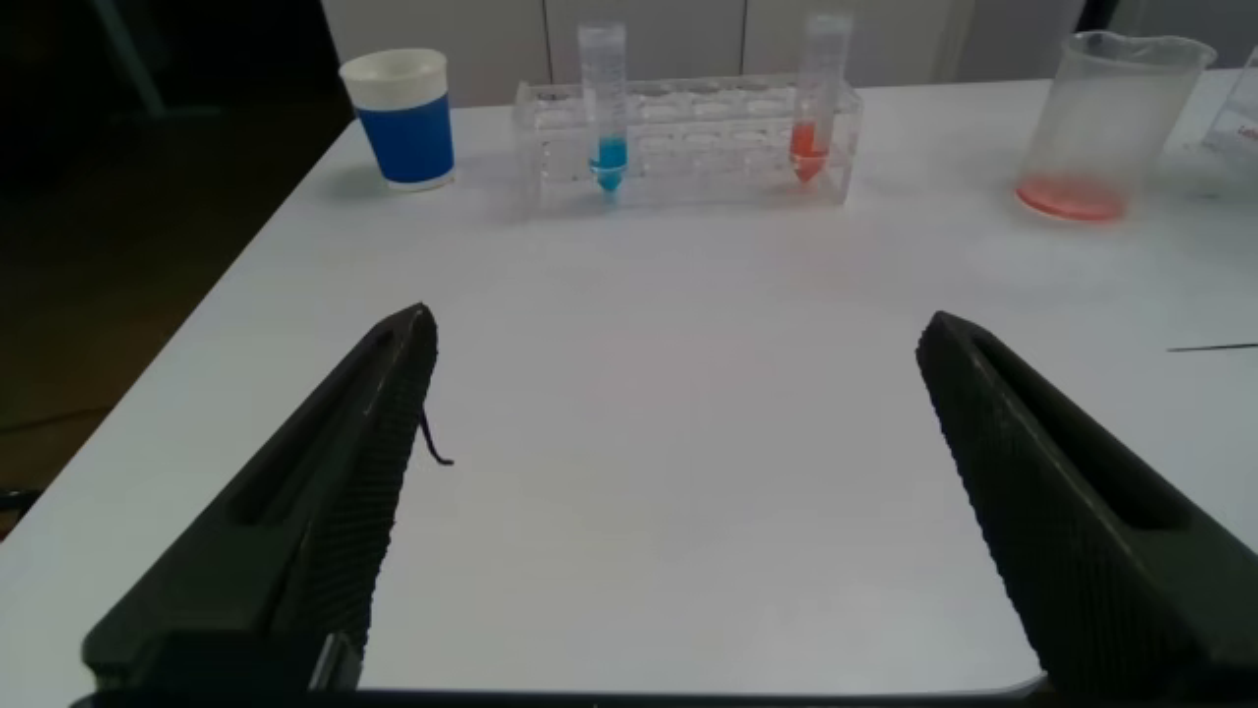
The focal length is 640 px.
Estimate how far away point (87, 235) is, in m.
2.117
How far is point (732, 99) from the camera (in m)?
0.455
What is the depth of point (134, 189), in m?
2.353
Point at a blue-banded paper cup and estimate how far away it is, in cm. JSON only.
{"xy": [396, 79], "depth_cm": 44.3}
